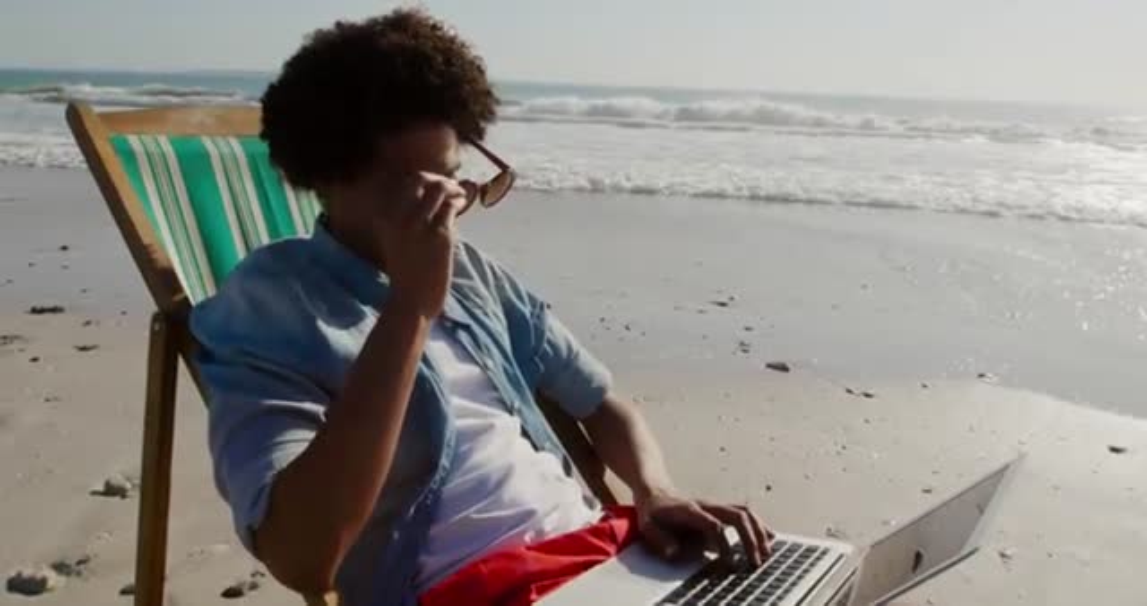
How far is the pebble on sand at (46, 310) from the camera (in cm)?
523.6
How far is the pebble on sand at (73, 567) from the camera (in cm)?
286.9
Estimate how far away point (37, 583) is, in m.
2.783
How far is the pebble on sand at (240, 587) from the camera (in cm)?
282.0
